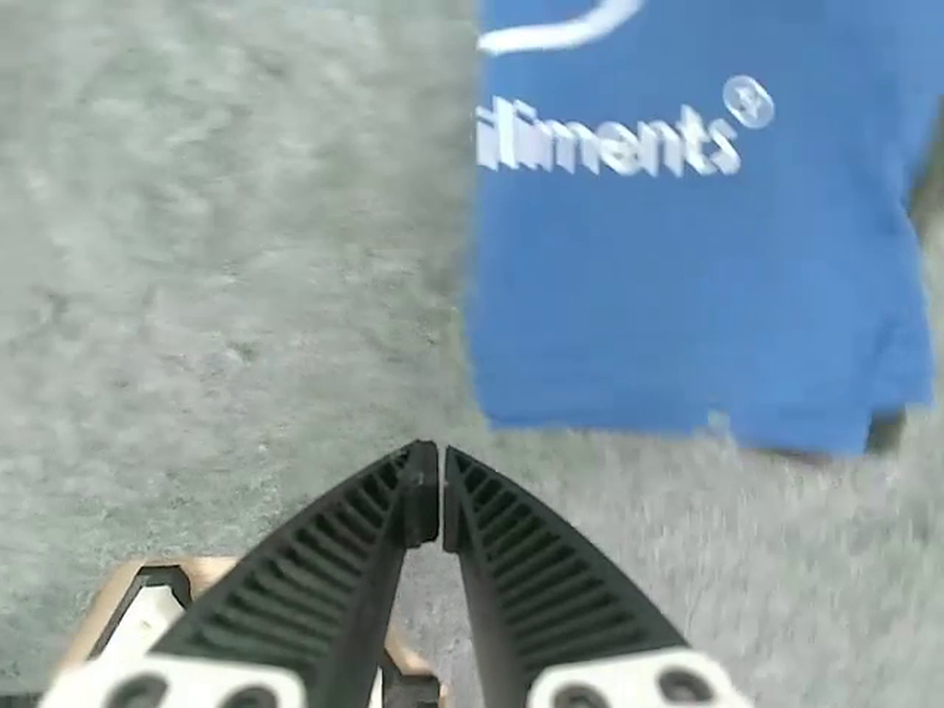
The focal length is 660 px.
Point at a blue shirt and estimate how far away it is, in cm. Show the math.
Location: (696, 254)
Edge pixels: (477, 212), (912, 227)
Size in pixels = √((912 - 477)² + (227 - 212)²) = 435 px
Real size ≈ 14.0 cm
Distance from the camera = focal length × real size / size in pixels = 660 × 14.0 / 435 = 21.2 cm
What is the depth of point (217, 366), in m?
0.24
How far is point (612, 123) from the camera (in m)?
0.21
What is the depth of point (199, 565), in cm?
25.2
